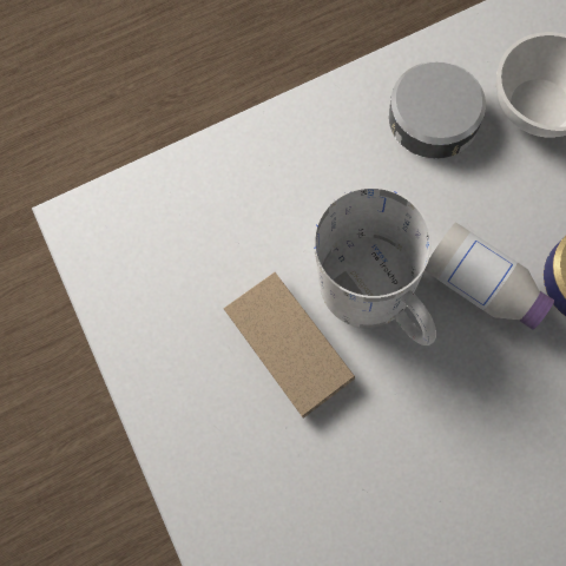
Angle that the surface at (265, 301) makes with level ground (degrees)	0 deg
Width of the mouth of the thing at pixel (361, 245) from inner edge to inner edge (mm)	81 mm
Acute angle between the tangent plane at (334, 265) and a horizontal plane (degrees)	0 deg
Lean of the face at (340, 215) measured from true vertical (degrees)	0 deg
